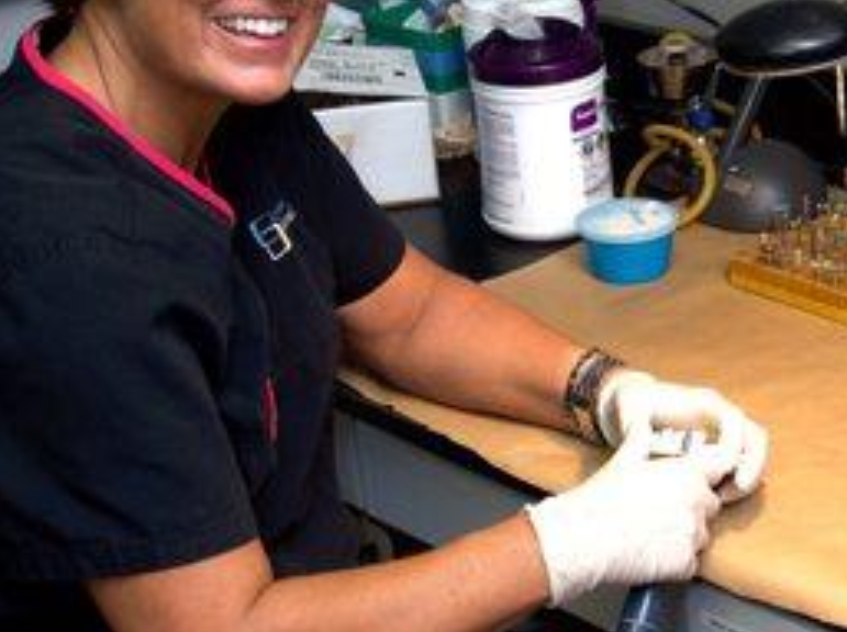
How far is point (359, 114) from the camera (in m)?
1.821
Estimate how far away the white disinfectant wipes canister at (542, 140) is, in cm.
170.1
